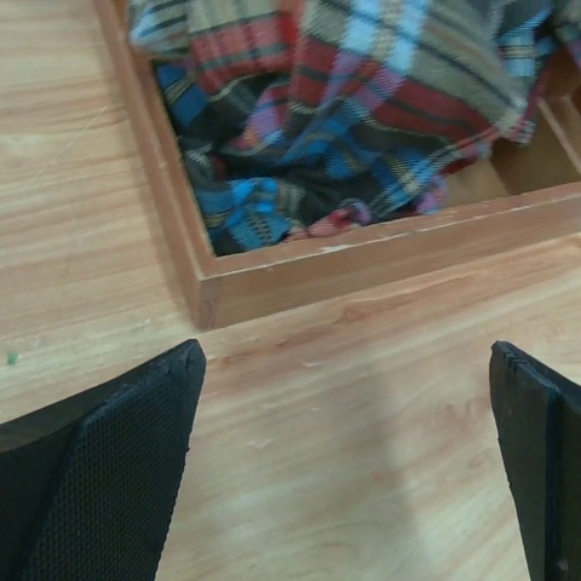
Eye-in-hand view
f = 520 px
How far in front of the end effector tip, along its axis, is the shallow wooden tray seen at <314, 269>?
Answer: 42 mm.
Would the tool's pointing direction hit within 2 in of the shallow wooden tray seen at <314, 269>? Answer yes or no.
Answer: Yes.
